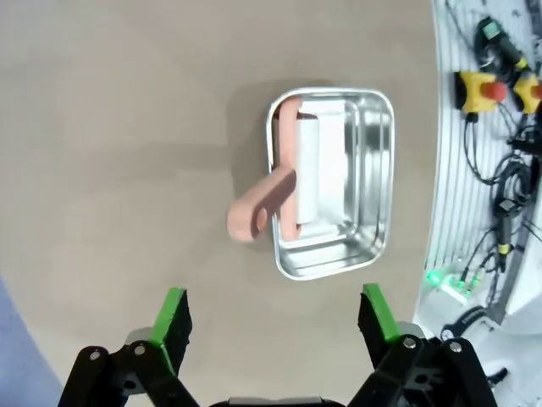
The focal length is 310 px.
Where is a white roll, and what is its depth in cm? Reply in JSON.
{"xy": [307, 126], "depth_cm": 26.8}
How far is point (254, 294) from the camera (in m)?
0.368
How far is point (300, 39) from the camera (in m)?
0.282
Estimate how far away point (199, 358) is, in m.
0.383
